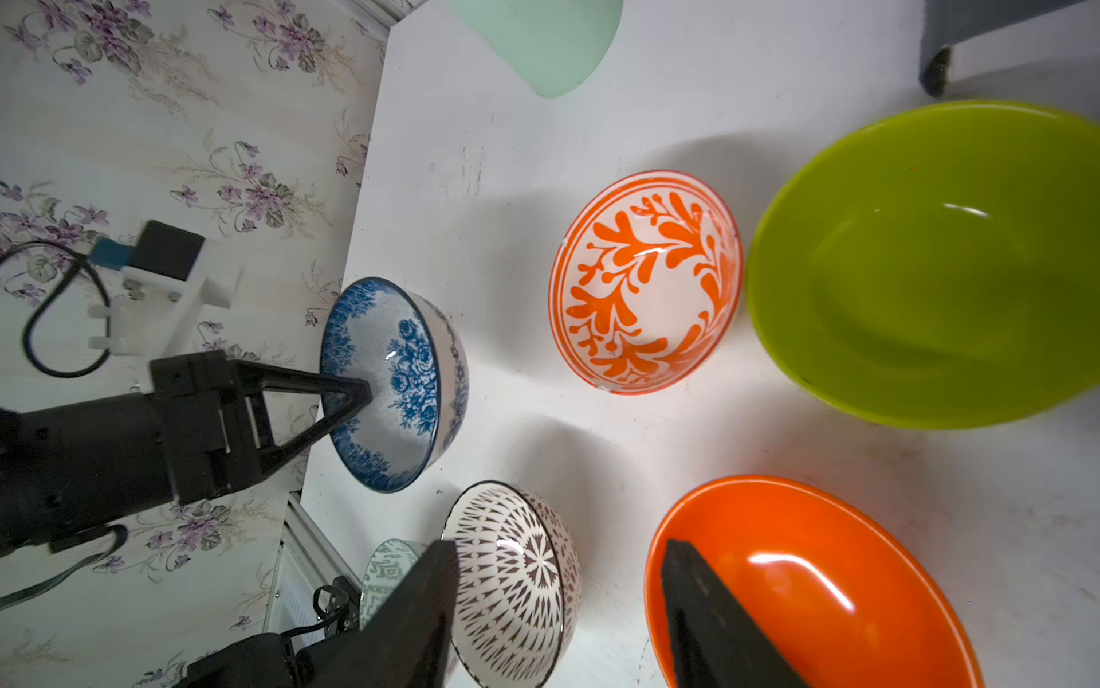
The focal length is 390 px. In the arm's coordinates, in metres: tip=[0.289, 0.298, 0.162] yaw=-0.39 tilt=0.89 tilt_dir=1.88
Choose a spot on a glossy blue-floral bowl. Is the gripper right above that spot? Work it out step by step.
Glossy blue-floral bowl: at (391, 342)
Where the gripper would land: (693, 498)
Error right in the picture ≈ -0.190 m
Error up in the picture ≈ 0.079 m
Picture right, in the arm's axes = (cos(yaw), sin(yaw)) = (cos(-0.39), sin(-0.39)) = (0.925, -0.380)
Picture up, in the arm's axes = (-sin(yaw), cos(yaw)) = (0.380, 0.925)
Move = error right × picture right + error up × picture up = -0.190 × (0.925, -0.380) + 0.079 × (0.380, 0.925) = (-0.146, 0.145) m
Target = tip + move = (0.289, 0.298) + (-0.146, 0.145) = (0.143, 0.443) m
Distance to move = √((-0.146)² + 0.145²) = 0.206 m
Lined up (within 0.02 m)? 0.206 ≥ 0.02, so no
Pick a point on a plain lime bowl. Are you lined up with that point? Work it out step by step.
Plain lime bowl: at (922, 278)
Where the gripper would land: (693, 498)
Error right in the picture ≈ 0.088 m
Error up in the picture ≈ 0.090 m
Picture right, in the arm's axes = (cos(yaw), sin(yaw)) = (cos(-0.39), sin(-0.39)) = (0.925, -0.380)
Picture up, in the arm's axes = (-sin(yaw), cos(yaw)) = (0.380, 0.925)
Move = error right × picture right + error up × picture up = 0.088 × (0.925, -0.380) + 0.090 × (0.380, 0.925) = (0.116, 0.050) m
Target = tip + move = (0.289, 0.298) + (0.116, 0.050) = (0.405, 0.348) m
Distance to move = √(0.116² + 0.050²) = 0.126 m
Lined up (within 0.02 m)? 0.126 ≥ 0.02, so no
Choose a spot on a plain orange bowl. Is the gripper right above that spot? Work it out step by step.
Plain orange bowl: at (834, 591)
Where the gripper would land: (693, 498)
Error right in the picture ≈ 0.045 m
Error up in the picture ≈ -0.038 m
Picture right, in the arm's axes = (cos(yaw), sin(yaw)) = (cos(-0.39), sin(-0.39)) = (0.925, -0.380)
Picture up, in the arm's axes = (-sin(yaw), cos(yaw)) = (0.380, 0.925)
Move = error right × picture right + error up × picture up = 0.045 × (0.925, -0.380) + (-0.038) × (0.380, 0.925) = (0.027, -0.052) m
Target = tip + move = (0.289, 0.298) + (0.027, -0.052) = (0.316, 0.246) m
Distance to move = √(0.027² + (-0.052)²) = 0.059 m
Lined up (within 0.02 m)? 0.059 ≥ 0.02, so no
